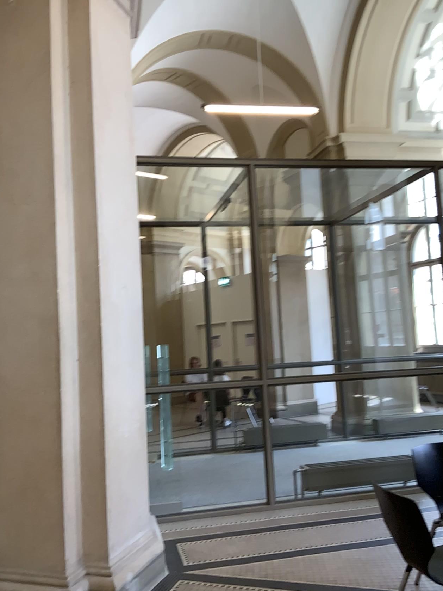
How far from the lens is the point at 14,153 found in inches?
139

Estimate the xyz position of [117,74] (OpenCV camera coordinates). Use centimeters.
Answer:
(-72, -153, 391)

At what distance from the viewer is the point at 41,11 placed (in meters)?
3.57

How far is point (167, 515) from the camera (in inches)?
189

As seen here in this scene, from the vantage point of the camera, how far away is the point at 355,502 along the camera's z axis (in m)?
4.92

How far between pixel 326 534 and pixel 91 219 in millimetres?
2876

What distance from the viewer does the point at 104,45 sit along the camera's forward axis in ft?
12.6

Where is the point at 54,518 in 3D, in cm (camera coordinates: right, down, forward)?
(-96, 128, 327)

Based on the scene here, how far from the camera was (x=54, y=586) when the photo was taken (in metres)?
3.17

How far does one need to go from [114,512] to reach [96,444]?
42 centimetres

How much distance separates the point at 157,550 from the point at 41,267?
202 centimetres

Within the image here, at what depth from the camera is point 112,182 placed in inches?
149

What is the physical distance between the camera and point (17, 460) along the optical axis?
336cm

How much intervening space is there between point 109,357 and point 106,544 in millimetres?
1113

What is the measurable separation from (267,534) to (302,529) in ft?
0.92

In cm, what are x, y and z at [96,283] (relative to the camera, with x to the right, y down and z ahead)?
(-80, -8, 362)

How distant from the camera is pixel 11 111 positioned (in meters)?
3.54
